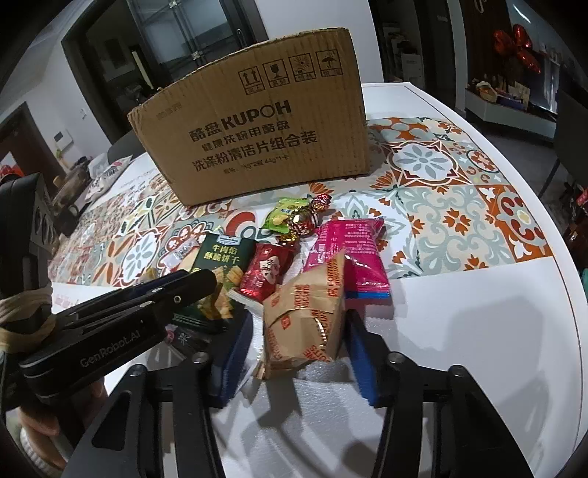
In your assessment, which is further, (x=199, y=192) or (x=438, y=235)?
(x=199, y=192)

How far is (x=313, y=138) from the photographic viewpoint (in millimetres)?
188

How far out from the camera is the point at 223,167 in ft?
0.718

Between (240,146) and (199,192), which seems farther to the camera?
(199,192)

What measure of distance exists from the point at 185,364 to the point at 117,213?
49.6cm

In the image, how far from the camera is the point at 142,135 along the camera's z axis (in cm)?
17.8

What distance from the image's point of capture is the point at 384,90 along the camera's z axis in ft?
1.352

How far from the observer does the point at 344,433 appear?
0.099 m

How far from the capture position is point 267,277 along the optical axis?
16.0cm

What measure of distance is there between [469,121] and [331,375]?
268.0 centimetres

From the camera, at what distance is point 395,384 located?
64 millimetres

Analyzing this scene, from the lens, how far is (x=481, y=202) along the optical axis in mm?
164

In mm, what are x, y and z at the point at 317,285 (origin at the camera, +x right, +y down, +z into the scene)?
(10, 15, 108)

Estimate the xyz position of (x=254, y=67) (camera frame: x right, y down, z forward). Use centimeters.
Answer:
(-3.4, -14.7, 13.3)

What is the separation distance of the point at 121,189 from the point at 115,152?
0.506 meters

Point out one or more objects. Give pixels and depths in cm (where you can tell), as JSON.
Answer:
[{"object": "tan gold packet", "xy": [305, 324], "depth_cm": 9.6}, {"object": "pink packet", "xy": [349, 250]}]

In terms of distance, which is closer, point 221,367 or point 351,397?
point 221,367

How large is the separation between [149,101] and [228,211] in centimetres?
15.5
